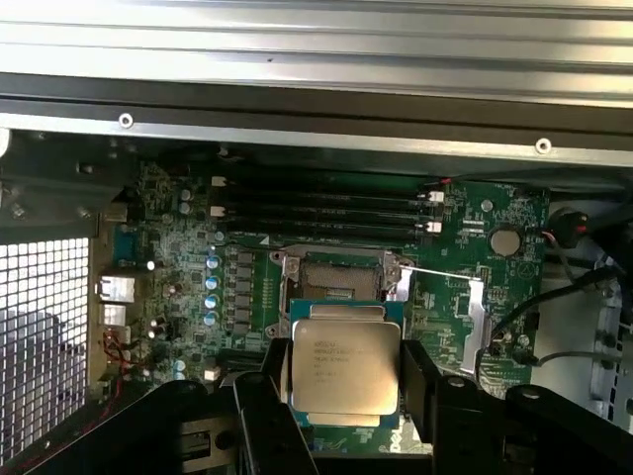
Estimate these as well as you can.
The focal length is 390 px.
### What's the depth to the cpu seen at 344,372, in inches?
Around 5.6 in.

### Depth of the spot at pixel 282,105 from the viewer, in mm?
128 mm, roughly.

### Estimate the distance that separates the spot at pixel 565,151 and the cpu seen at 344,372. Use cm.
About 10.7 cm.

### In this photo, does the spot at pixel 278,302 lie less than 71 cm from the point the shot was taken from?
yes

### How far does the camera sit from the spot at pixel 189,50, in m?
I'd say 0.131 m.

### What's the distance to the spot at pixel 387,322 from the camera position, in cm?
Approximately 14.6 cm.

